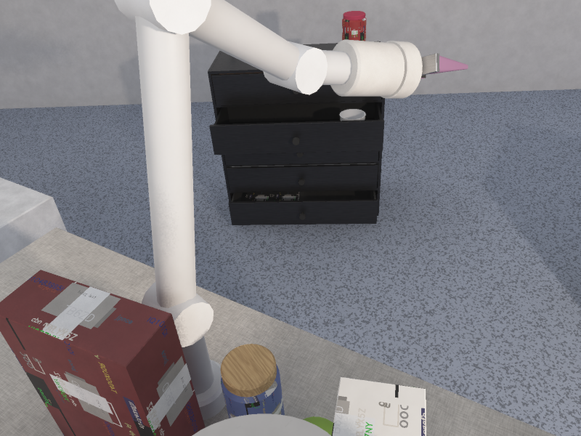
The point at (x=568, y=360) or the jar at pixel (x=251, y=381): which one is nearer the camera?
Answer:
jar at pixel (x=251, y=381)
The point at (x=487, y=112) or the point at (x=182, y=341): which one is nearer the camera?
Answer:
point at (x=182, y=341)
The point at (x=361, y=28) or the point at (x=187, y=349): which one is nearer the camera?
Answer:
point at (x=187, y=349)
The point at (x=267, y=312) or the point at (x=449, y=66): which one is nearer the camera?
Answer:
point at (x=449, y=66)
Tell me how far it is between the jar at pixel (x=251, y=381) and the point at (x=361, y=28). Measure in millimeters. No need to be exact. Digits only.
Answer:
1594
